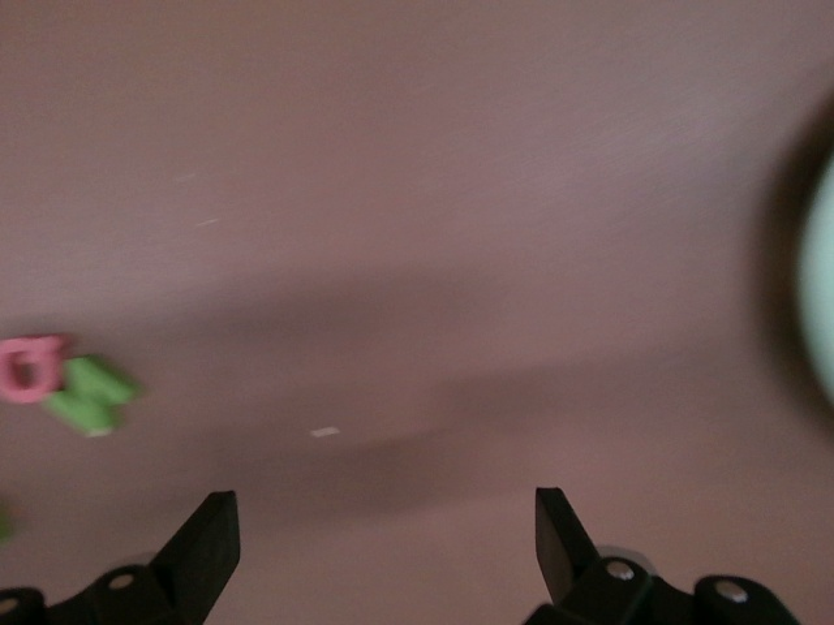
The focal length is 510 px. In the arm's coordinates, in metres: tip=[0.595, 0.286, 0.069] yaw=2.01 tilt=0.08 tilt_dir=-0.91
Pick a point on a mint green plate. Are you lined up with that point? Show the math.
Mint green plate: at (815, 287)
Where the gripper would land: (407, 420)
Gap right in the image: about 0.170 m
Gap up in the image: about 0.064 m
Image right, in the arm's axes = (cos(yaw), sin(yaw)) = (cos(2.01), sin(2.01)) = (-0.425, 0.905)
Image up, in the arm's axes = (-sin(yaw), cos(yaw)) = (-0.905, -0.425)
Move = gap right * image right + gap up * image up = 0.170 * (-0.425, 0.905) + 0.064 * (-0.905, -0.425) = (-0.130, 0.127) m
Goal = tip + move = (0.595, 0.286) + (-0.130, 0.127) = (0.465, 0.413) m
Length of the move = sqrt((-0.130)^2 + 0.127^2) = 0.182 m
Lined up (within 0.02 m)? 0.182 >= 0.02, so no
